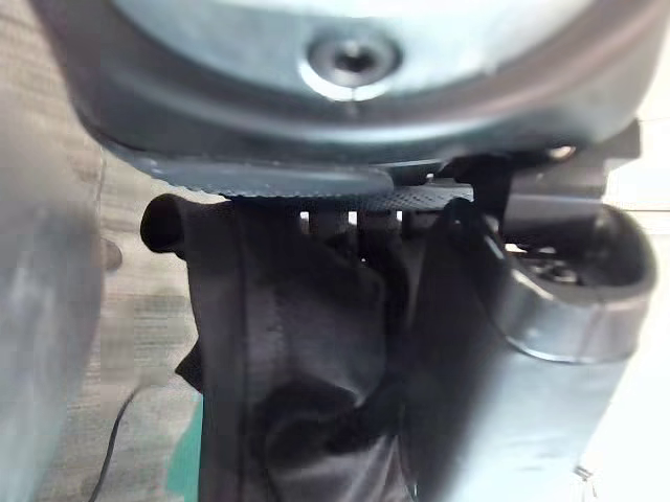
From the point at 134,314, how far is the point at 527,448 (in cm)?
66.4

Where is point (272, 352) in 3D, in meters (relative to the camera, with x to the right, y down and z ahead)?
(-0.018, 0.020, 0.073)

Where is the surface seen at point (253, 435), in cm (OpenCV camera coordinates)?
(-2.2, 3.8, 7.2)

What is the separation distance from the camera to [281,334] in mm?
73

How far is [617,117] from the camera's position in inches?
1.76

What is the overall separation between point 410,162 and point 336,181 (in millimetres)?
15

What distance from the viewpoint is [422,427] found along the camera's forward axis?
0.068 metres

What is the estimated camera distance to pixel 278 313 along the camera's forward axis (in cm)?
7.4

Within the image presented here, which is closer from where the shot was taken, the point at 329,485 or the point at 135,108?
the point at 135,108

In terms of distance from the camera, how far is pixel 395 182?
6.5 cm

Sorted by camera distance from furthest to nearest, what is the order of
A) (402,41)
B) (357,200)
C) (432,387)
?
(357,200)
(432,387)
(402,41)

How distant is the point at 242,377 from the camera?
0.071 m

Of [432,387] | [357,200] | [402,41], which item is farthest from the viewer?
[357,200]

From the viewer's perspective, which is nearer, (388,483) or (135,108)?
(135,108)

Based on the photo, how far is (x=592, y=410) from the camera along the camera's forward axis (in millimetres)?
50

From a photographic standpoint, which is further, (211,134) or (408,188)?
(408,188)

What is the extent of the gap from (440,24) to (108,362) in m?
0.701

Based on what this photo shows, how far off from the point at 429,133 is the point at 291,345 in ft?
0.177

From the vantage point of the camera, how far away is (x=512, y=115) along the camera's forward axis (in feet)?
0.142

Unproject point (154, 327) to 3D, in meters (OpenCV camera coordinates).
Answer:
(-0.368, 0.113, 0.591)

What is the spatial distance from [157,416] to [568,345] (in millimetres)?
758

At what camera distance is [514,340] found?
0.046m

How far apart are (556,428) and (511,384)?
0.046 feet
